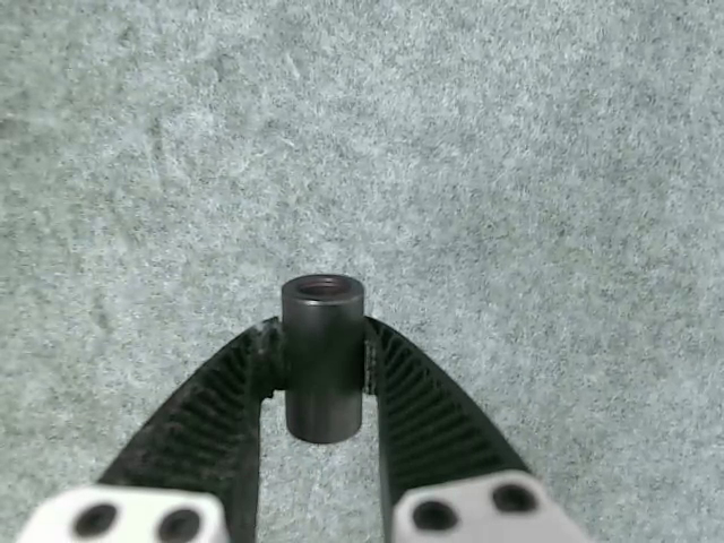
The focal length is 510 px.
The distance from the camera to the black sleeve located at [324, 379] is 4.9 inches.
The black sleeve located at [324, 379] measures 0.8 inches across.
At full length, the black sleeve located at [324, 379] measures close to 1.7 inches.
